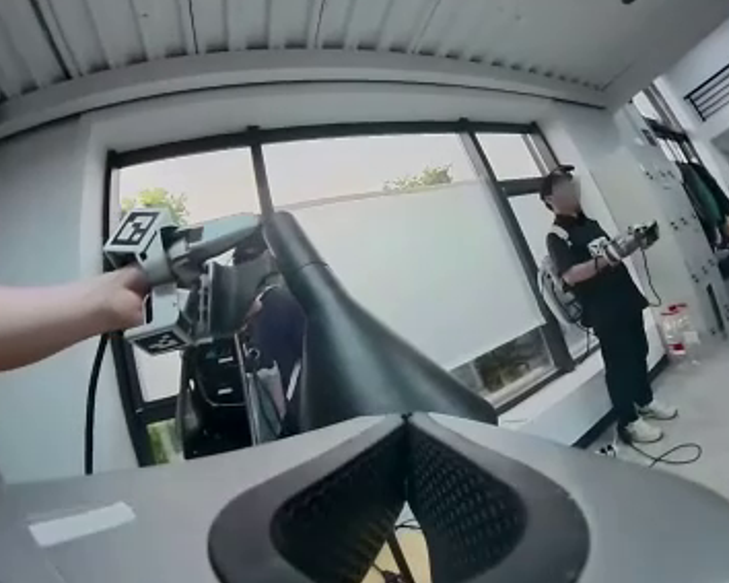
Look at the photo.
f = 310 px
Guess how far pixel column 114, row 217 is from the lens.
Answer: Approx. 1.56 metres
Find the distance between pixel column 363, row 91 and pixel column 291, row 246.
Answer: Approx. 1.94 metres
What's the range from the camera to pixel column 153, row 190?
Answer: Approx. 1.68 metres
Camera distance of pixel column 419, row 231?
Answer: Approx. 2.03 metres
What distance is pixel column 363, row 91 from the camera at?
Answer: Approx. 1.80 metres
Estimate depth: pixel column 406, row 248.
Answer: Approx. 1.98 metres
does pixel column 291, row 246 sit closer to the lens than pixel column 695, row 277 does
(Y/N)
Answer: Y
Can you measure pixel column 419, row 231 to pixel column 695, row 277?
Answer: Approx. 2.19 metres
